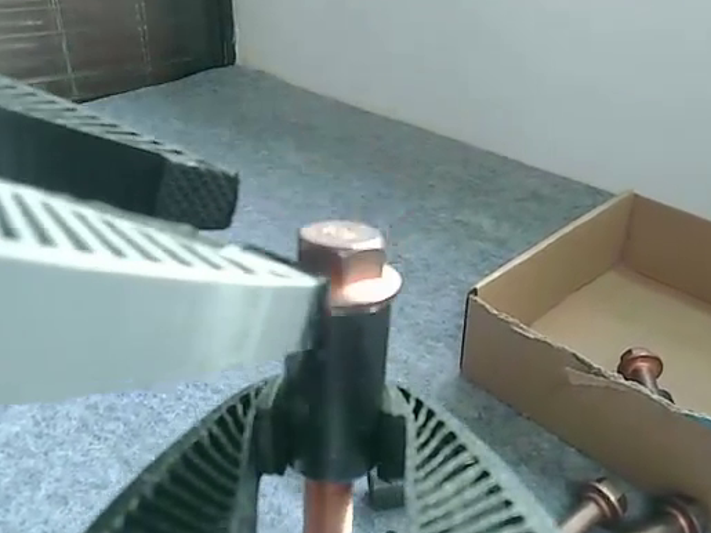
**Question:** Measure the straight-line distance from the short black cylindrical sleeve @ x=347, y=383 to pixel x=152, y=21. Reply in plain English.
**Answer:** About 729 millimeters.

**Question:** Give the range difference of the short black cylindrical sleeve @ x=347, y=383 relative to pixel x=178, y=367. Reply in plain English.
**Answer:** I'd say 29 millimeters.

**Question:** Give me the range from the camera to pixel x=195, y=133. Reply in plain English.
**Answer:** 592 millimeters.

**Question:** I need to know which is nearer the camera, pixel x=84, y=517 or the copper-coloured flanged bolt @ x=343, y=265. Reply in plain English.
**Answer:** The closer one is the copper-coloured flanged bolt @ x=343, y=265.

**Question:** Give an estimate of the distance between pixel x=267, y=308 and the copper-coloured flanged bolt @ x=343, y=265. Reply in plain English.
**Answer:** My estimate is 17 millimeters.

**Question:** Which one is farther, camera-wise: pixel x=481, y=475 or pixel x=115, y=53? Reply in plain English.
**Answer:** Pixel x=115, y=53 is more distant.

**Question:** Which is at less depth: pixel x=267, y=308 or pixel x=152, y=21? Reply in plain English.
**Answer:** Pixel x=267, y=308, by the look of it.

